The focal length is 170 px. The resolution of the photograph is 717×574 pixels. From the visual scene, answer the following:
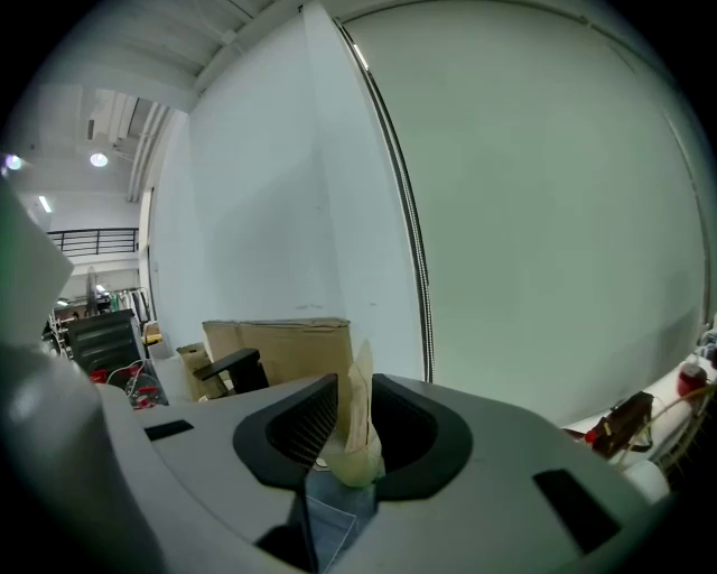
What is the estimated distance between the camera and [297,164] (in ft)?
0.925

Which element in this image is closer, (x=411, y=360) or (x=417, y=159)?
(x=411, y=360)

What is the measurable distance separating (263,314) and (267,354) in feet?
0.303

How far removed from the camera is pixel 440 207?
341 millimetres

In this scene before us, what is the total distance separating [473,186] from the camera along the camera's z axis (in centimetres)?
30.8

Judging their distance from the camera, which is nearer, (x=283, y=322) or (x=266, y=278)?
(x=283, y=322)

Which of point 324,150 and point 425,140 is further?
point 425,140

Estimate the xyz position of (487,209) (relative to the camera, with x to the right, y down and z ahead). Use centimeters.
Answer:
(29.0, -17.6, 30.5)

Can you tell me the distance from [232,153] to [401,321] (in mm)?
643

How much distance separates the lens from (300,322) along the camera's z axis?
0.880 ft

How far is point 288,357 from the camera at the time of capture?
0.278m

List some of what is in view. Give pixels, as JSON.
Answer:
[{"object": "pale toothbrush", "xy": [360, 443]}]

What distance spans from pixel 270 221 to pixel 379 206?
242 mm

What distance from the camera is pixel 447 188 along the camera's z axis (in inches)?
12.96

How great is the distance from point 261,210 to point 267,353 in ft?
1.009

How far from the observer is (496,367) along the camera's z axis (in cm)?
33.3

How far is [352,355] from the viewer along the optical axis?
0.236m

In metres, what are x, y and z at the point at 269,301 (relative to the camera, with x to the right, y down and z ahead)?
(-0.192, 0.030, 0.341)
